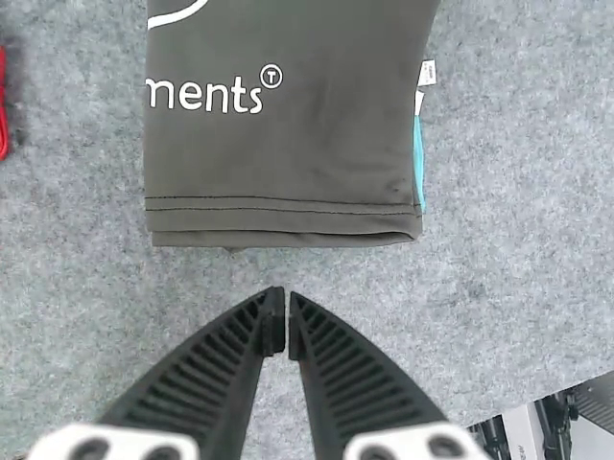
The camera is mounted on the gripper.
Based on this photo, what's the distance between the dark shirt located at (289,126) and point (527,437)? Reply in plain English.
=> The distance from the dark shirt located at (289,126) to point (527,437) is 43.8 in.
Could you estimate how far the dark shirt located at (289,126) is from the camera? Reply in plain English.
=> By my estimate, the dark shirt located at (289,126) is 9.2 in from the camera.
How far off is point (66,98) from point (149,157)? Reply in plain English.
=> The 3D distance between point (149,157) and point (66,98) comes to 2.7 in.
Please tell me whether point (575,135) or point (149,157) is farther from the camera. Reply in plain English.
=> Ranking point (575,135) and point (149,157) by depth, the farther comes out as point (575,135).
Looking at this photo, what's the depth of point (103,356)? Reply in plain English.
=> Measured from the camera, point (103,356) is 10.5 in away.
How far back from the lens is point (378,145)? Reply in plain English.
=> The depth at point (378,145) is 9.5 in.
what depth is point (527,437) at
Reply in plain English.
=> The image puts point (527,437) at a depth of 41.2 in.
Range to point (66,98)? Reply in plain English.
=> The camera sees point (66,98) at a depth of 9.6 in.
